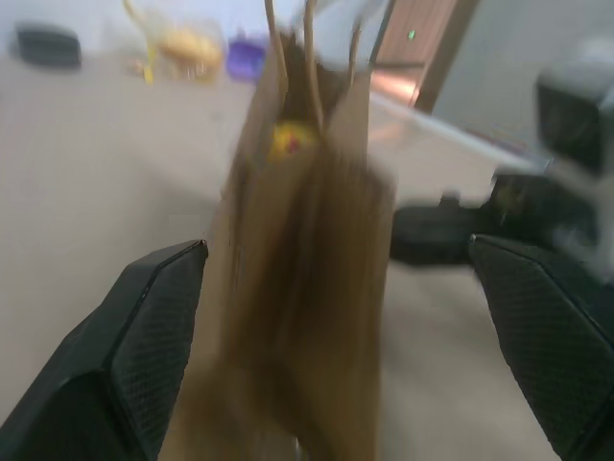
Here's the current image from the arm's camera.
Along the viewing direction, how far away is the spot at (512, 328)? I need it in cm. ~8.3 cm
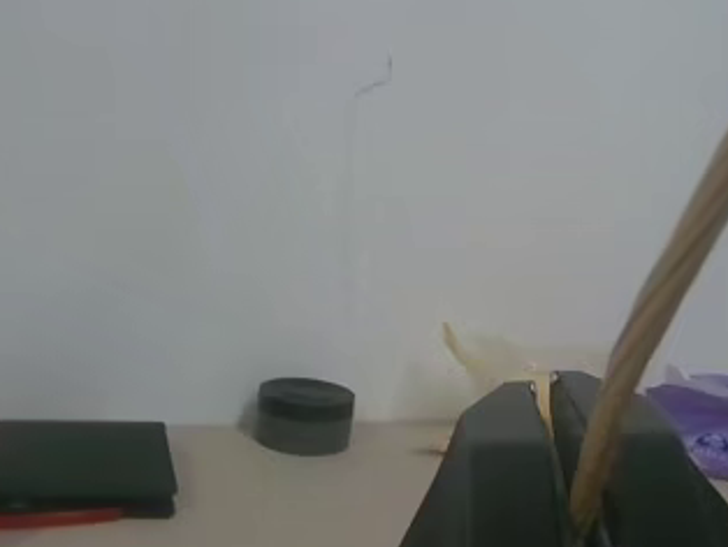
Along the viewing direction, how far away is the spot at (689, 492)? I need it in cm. ~6.3 cm
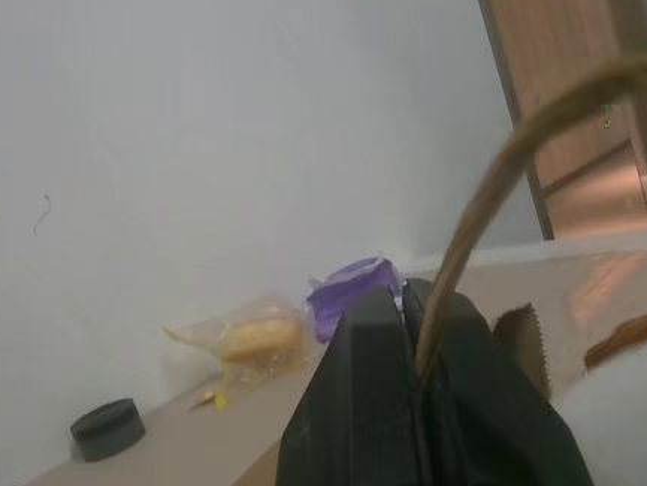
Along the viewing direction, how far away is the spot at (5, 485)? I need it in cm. ~58.2 cm
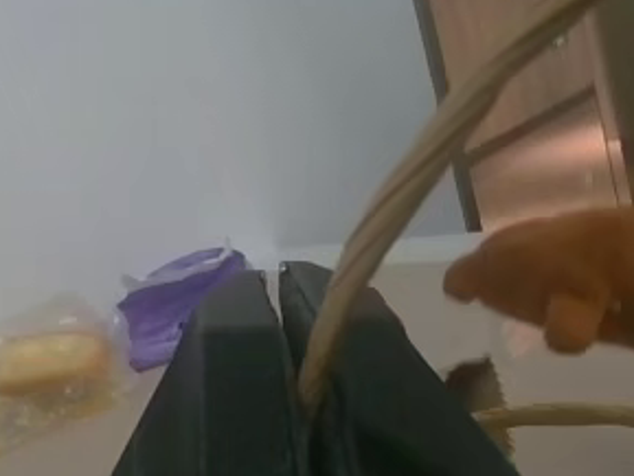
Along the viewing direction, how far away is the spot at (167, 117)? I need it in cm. ~88.9 cm
